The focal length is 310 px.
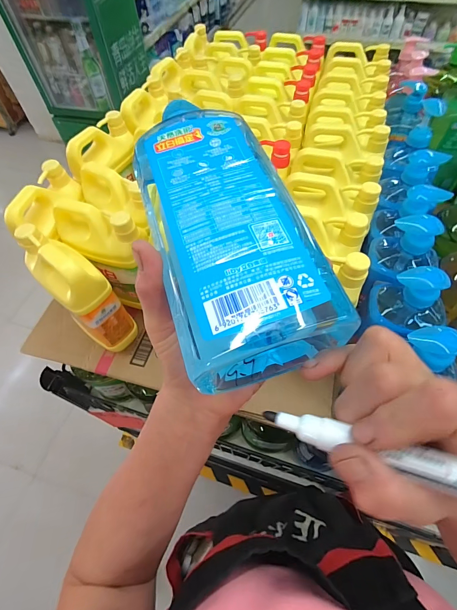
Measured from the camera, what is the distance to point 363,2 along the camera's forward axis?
1.60m

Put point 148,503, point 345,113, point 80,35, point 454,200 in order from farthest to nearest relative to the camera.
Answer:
point 80,35 > point 454,200 > point 345,113 > point 148,503

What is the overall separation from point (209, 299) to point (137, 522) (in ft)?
0.67

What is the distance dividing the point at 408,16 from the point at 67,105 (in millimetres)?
2118

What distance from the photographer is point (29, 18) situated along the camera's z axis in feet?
5.79

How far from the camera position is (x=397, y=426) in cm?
13.1

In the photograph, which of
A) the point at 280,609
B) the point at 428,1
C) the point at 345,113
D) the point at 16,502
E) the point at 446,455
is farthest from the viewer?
the point at 428,1

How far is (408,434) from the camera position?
12.9 centimetres

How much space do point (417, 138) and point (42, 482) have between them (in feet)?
5.62

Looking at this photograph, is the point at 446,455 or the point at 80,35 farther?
the point at 80,35

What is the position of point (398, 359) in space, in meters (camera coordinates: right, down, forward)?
(0.087, 0.028, 0.156)

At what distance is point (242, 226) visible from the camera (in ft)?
0.56

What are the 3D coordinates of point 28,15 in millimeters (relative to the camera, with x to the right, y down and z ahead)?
(-1147, -1655, 1753)

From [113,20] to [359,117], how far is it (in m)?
1.91

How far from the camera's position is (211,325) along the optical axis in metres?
0.15

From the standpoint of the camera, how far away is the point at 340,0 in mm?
1620

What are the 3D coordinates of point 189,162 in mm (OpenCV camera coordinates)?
(-26, -96, 206)

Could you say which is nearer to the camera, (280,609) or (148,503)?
(280,609)

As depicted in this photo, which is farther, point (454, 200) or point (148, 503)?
point (454, 200)

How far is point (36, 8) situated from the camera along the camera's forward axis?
1728mm

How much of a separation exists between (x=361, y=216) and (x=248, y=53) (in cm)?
60.5

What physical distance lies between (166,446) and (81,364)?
1.309ft

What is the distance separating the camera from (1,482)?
1.31 metres
